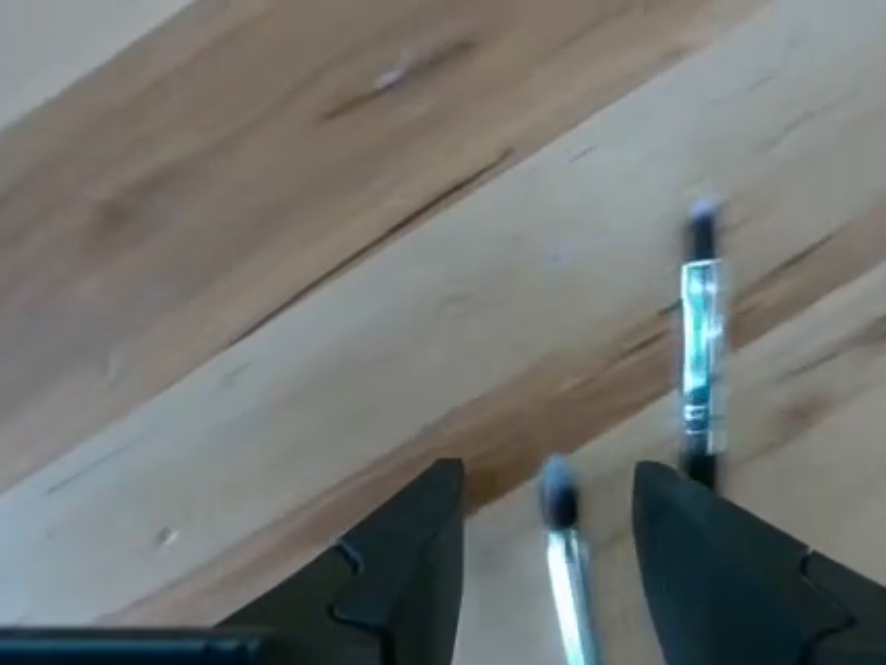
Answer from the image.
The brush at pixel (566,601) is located 2.0 centimeters from the end effector's fingertips.
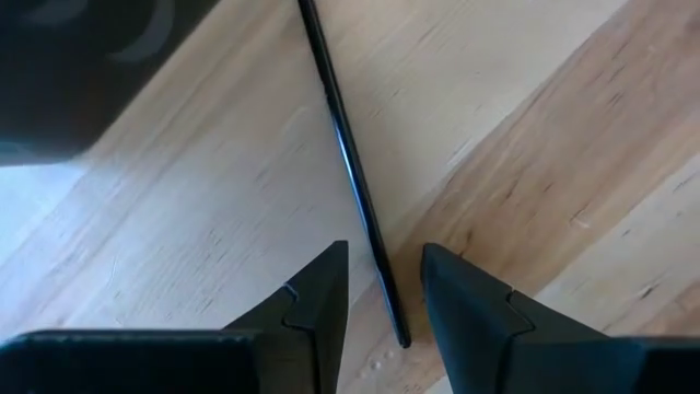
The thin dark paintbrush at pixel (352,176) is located 2.8 centimeters from the end effector's fingertips.
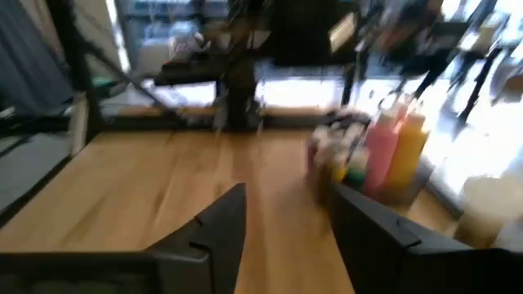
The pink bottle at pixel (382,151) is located 36.4 centimeters from the end effector's fingertips.
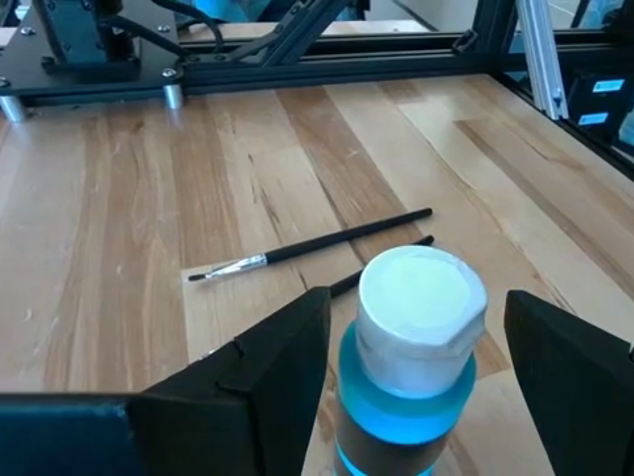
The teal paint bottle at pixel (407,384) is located 2.7 centimeters from the end effector's fingertips.
